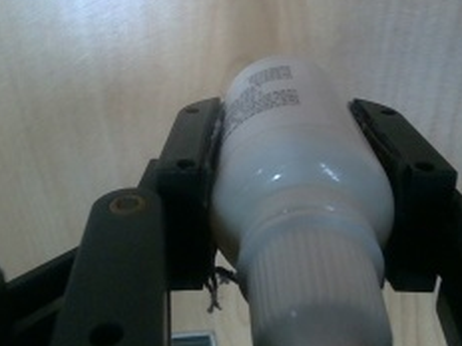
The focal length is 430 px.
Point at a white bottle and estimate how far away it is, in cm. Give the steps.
Location: (303, 191)
Endpoints: (214, 206), (391, 206)
Size in the image = 391 - 214 = 177 px
Physical size ≈ 3.1 cm
Depth = focal length * physical size / size in the image = 430 * 3.1 / 177 = 7.5 cm
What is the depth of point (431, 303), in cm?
19.5
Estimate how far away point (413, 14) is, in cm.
13.4
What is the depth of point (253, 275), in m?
0.063
